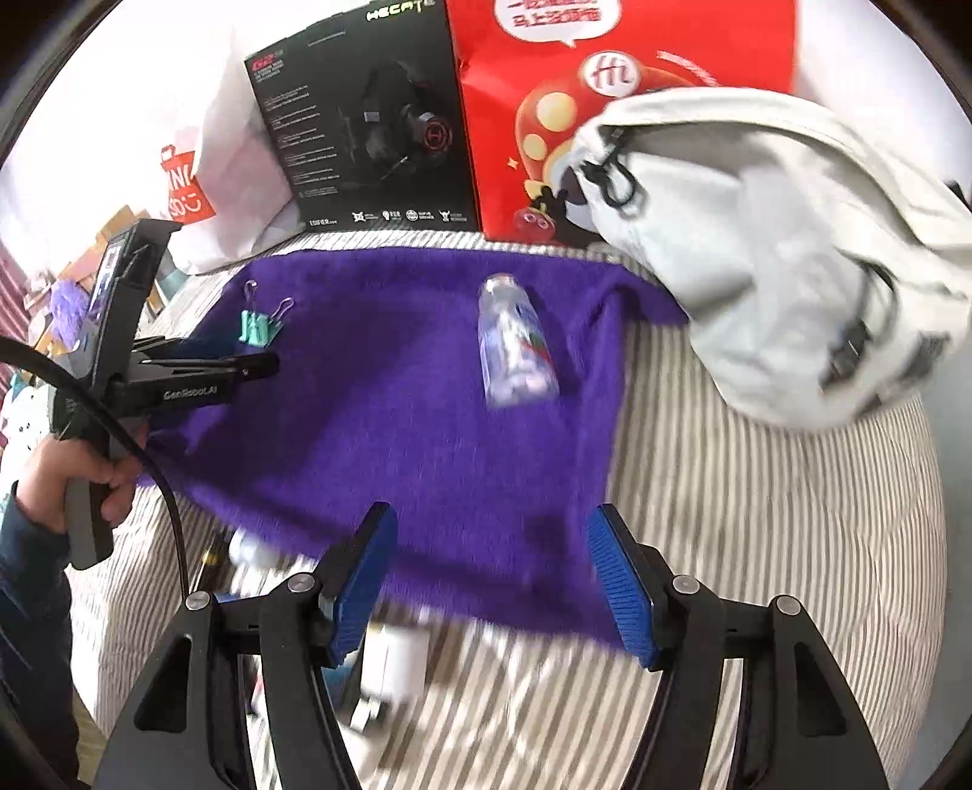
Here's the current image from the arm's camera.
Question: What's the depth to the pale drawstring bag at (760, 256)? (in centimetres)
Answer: Close to 12.4 centimetres.

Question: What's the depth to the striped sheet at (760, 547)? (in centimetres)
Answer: Close to 15.4 centimetres.

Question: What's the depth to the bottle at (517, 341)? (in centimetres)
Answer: Close to 19.2 centimetres.

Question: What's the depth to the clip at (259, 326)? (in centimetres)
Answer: Close to 25.5 centimetres.

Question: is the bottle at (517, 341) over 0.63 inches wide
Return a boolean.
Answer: True

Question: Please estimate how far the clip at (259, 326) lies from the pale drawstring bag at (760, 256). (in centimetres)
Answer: I'd say 33.6 centimetres.

